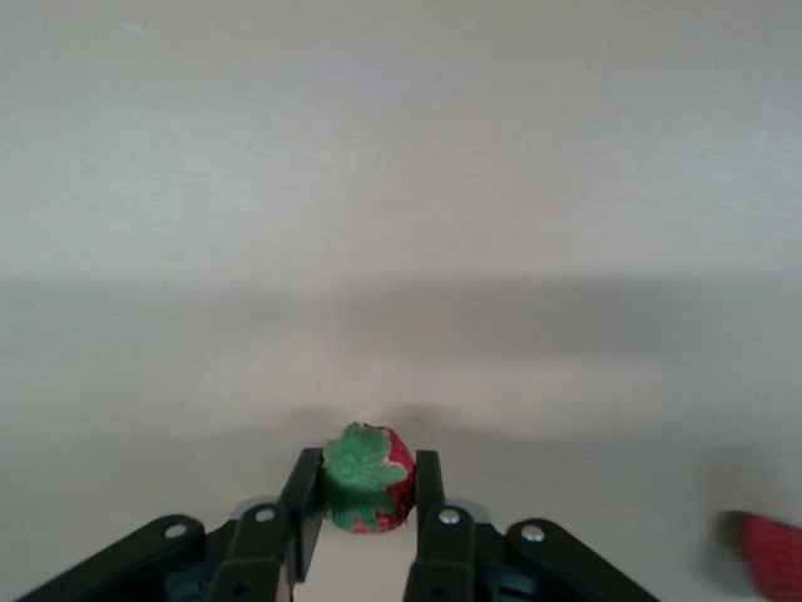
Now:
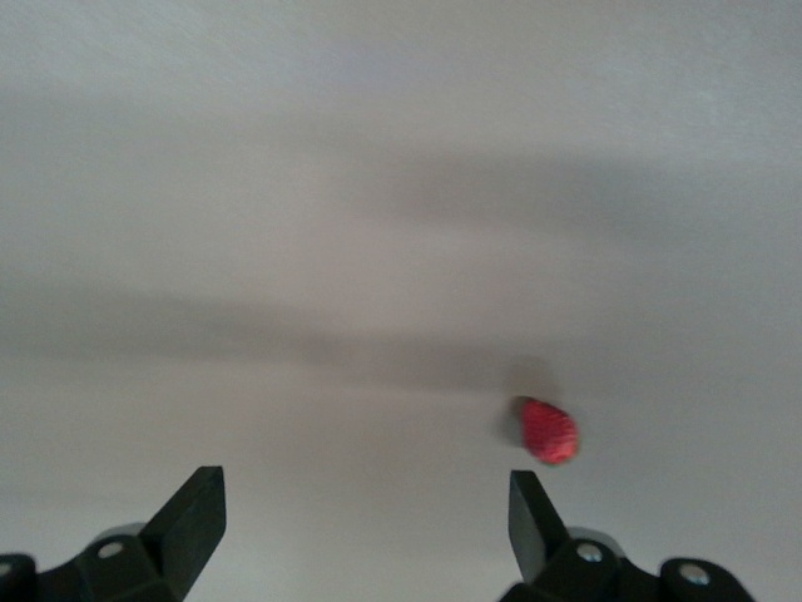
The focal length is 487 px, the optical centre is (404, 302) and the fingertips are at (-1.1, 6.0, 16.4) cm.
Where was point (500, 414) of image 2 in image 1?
[703, 542]
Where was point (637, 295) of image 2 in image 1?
out of view
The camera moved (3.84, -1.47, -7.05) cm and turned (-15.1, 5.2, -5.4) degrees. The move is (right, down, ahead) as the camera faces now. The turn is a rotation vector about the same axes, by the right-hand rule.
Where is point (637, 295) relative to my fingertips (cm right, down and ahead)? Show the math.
Match in image 1: out of view, so can't triangulate
Estimated depth ≈ 26.2 cm
Right of the camera = (x - centre x) · depth / focal length = (637 - 404) · 26.2 / 487 = 12.5 cm
Down from the camera = (y - centre y) · depth / focal length = (295 - 302) · 26.2 / 487 = -0.4 cm
Offset = (right, down, depth) - fingertips = (12.5, -0.4, 26.2) - (-1.1, 6.0, 16.4) = (13.6, -6.4, 9.8) cm
Between the fingers? no
